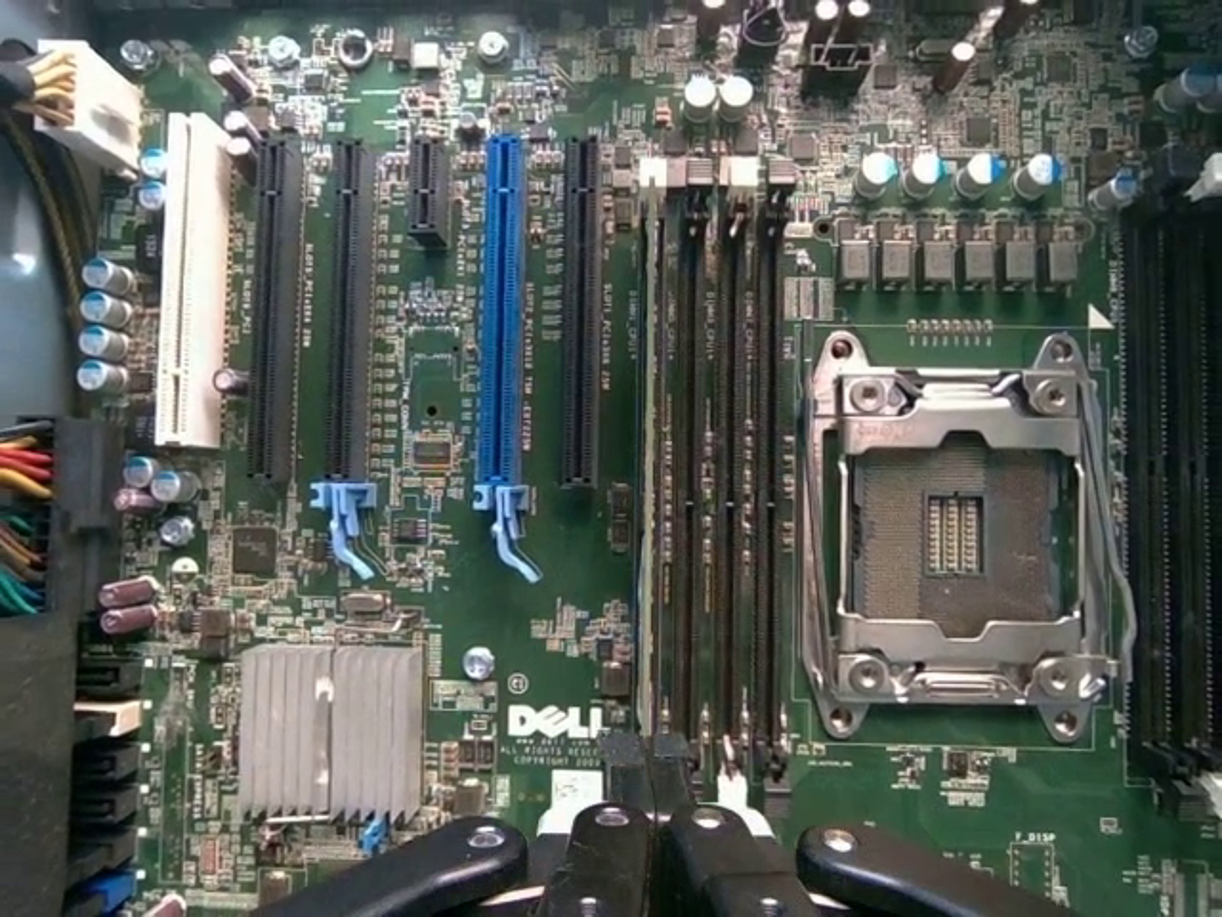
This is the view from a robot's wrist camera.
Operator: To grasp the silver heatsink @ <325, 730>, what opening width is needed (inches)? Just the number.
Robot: 1.8
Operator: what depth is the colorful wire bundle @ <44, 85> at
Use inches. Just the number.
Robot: 7.0
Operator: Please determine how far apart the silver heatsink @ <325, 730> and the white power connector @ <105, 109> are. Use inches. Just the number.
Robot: 6.7
